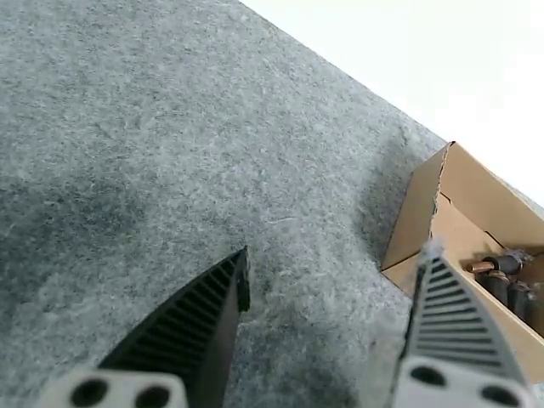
foreground pick, pixel (95, 85) vs pixel (371, 259) - Pixel (95, 85)
3D distance between pixel (143, 119) and pixel (95, 85) - 1.5 inches
pixel (122, 197) depth estimate - 9.0 inches
greater camera distance (pixel (371, 153), pixel (456, 108)) - Pixel (456, 108)
camera depth of pixel (143, 119) - 10.5 inches
viewer distance to pixel (303, 254) - 10.7 inches
straight-line distance pixel (371, 153) to pixel (303, 254) - 6.3 inches
